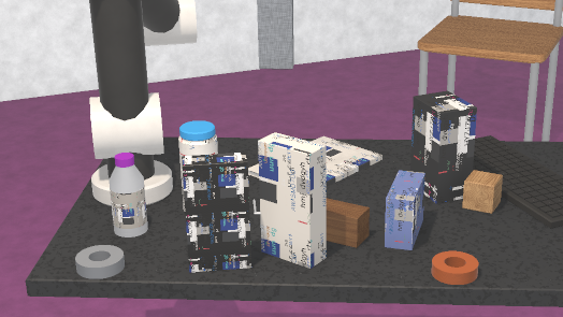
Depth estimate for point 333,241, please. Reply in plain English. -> The camera sees point 333,241 at a depth of 1.49m.
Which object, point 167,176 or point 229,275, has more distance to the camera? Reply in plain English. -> Looking at point 167,176 and point 229,275, the one further back is point 167,176.
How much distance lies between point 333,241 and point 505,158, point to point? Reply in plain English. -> The segment joining point 333,241 and point 505,158 has a length of 0.44m.
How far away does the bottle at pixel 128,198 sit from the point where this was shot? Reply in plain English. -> Measured from the camera, the bottle at pixel 128,198 is 1.50m away.
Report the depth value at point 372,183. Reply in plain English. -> From where the picture was taken, point 372,183 is about 1.70m away.
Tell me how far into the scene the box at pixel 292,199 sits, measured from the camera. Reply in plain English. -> The depth at the box at pixel 292,199 is 1.40m.
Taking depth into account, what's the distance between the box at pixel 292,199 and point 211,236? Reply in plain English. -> Measured point to point, the box at pixel 292,199 and point 211,236 are 0.13m apart.
